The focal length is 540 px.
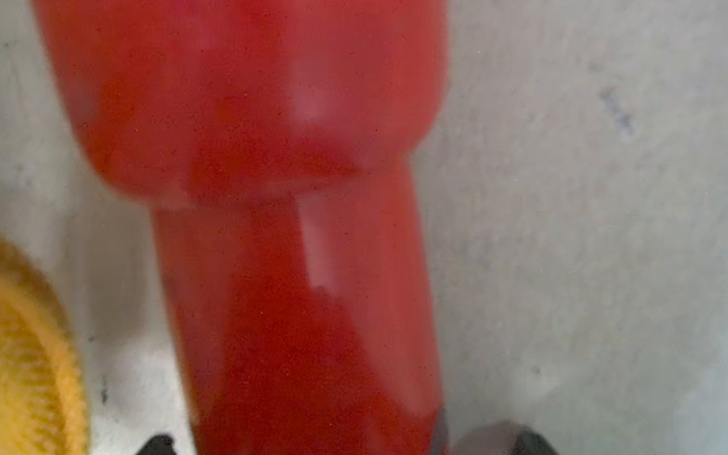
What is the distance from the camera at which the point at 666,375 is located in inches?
3.54

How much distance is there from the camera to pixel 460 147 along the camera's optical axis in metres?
0.09

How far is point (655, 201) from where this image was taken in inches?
3.18

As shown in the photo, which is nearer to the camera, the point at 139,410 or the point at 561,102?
the point at 561,102

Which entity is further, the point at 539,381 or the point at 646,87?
the point at 539,381

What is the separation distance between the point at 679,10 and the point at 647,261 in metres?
0.03

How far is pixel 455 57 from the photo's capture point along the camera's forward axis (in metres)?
0.08

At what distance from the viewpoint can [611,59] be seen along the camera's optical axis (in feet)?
0.25

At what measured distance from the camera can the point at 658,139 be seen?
7.8cm

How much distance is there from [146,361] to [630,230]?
98 mm

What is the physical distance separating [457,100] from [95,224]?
0.08 meters

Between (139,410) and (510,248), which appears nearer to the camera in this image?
(510,248)

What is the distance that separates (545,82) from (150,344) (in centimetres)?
9.3

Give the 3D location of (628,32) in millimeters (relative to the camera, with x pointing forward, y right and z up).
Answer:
(74, 36, 25)

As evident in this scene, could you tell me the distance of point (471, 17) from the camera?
7.8 cm

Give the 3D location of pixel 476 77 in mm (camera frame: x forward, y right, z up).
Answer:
(81, 17, 21)

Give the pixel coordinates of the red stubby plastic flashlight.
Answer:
(251, 37)

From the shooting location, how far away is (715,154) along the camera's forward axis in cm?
7.6
